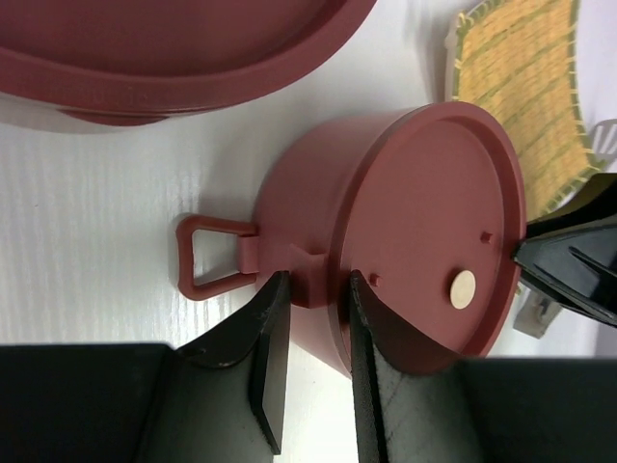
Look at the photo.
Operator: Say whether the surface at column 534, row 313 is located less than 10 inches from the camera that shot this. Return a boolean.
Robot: false
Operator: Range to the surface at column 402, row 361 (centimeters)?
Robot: I'd estimate 6.5 centimeters.
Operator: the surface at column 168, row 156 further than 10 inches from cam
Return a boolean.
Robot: false
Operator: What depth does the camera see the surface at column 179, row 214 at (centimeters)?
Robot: 16.0 centimeters from the camera.
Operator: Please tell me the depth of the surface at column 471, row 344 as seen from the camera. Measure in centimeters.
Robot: Roughly 20.5 centimeters from the viewpoint.
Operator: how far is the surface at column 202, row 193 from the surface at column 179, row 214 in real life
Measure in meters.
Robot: I'd say 0.014 meters.
